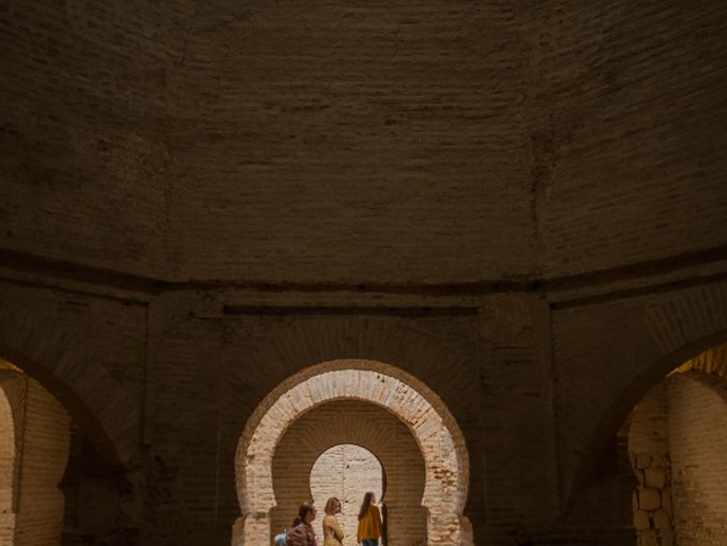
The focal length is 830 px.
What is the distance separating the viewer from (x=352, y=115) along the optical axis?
872 centimetres

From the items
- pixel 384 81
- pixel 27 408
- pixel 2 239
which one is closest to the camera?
pixel 2 239

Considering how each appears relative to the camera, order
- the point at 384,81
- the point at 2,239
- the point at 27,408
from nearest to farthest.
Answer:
the point at 2,239
the point at 384,81
the point at 27,408

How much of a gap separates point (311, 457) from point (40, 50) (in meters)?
9.21

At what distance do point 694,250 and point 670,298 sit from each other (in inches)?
19.8

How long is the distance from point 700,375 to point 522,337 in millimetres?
2530

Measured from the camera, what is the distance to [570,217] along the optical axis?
27.4 feet

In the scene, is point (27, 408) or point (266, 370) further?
point (27, 408)

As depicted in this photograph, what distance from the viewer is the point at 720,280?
7.40m

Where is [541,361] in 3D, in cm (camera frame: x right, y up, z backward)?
(177, -88, -828)

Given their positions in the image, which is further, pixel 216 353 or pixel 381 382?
pixel 381 382

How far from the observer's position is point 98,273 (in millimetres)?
7918

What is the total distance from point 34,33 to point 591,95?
5.37 metres

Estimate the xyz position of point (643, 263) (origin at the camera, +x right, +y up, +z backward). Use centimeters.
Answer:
(260, 9, -777)

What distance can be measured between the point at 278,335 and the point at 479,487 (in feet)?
8.18

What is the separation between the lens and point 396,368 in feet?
27.9

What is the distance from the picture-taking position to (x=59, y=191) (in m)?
7.84

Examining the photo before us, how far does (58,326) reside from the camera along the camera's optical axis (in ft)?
25.2

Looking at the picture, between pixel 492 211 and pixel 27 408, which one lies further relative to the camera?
pixel 27 408

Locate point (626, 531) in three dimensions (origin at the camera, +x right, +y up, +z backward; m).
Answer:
(2.55, -2.51, -8.06)

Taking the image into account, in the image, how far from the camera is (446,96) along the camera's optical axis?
8732 millimetres

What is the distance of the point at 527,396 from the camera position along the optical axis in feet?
27.1

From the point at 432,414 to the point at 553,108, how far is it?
16.8 ft
